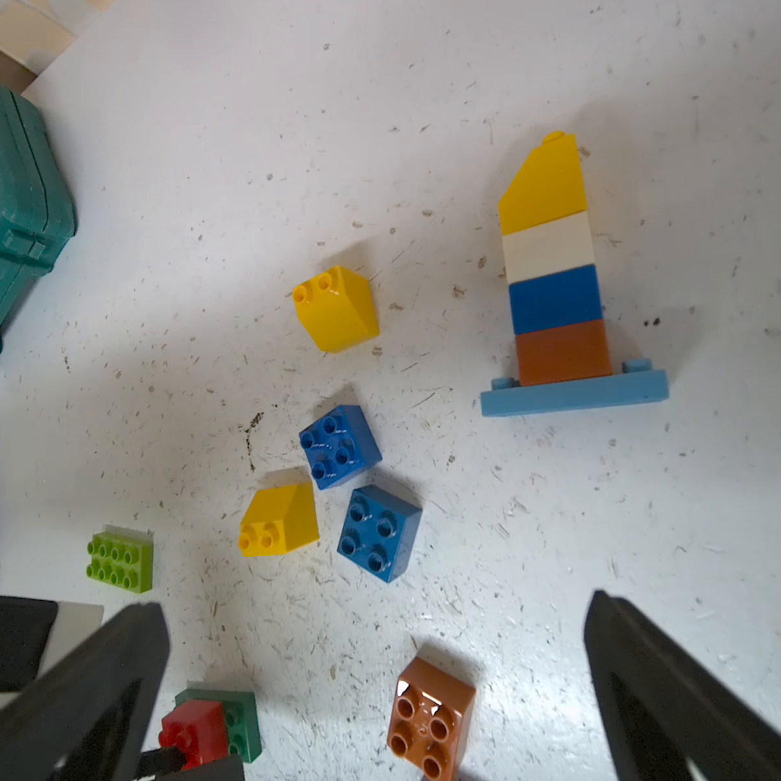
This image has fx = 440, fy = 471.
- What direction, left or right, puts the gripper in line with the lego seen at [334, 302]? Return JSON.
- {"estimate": "left"}
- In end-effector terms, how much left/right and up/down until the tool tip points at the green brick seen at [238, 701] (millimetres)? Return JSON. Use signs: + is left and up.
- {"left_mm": 78, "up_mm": -187}
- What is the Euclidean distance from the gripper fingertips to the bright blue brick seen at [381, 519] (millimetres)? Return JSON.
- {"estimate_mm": 113}
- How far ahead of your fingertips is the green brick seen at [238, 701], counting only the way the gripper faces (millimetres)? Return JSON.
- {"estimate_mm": 90}
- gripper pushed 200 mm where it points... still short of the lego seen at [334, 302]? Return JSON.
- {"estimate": false}
